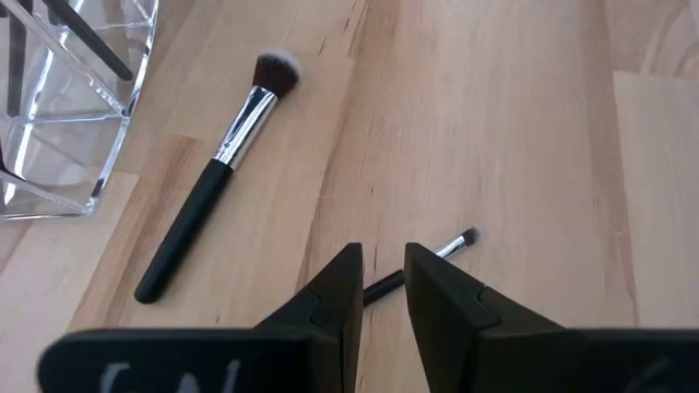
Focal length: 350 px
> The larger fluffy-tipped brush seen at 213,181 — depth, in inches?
6 in
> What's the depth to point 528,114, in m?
0.18 m
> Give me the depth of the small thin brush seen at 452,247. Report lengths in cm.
15 cm
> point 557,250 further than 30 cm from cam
nope
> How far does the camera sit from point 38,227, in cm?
16 cm
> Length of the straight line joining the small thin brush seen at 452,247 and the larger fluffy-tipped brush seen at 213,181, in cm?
11 cm
